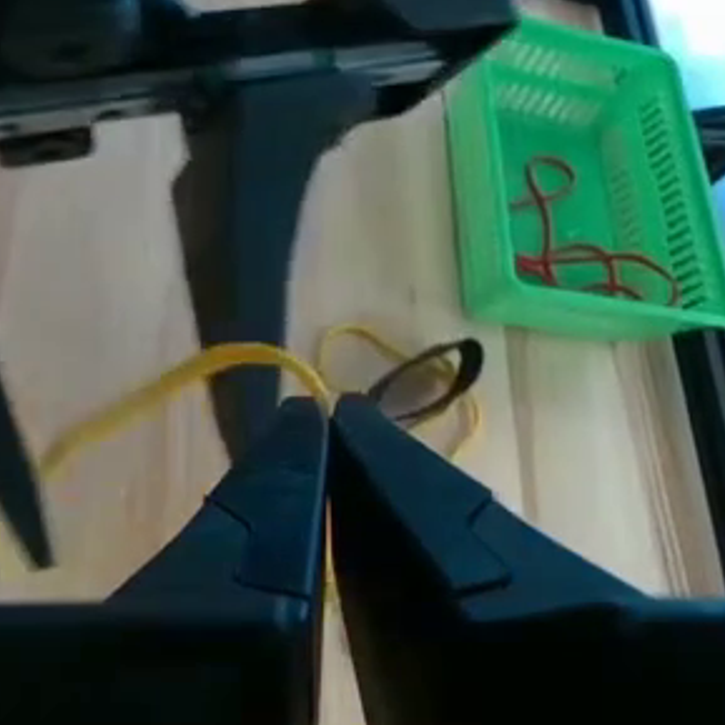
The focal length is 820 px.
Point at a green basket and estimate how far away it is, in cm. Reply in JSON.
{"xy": [573, 94], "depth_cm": 42.3}
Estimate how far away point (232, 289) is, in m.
0.151
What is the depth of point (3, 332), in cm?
31.2
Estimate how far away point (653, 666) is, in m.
0.035
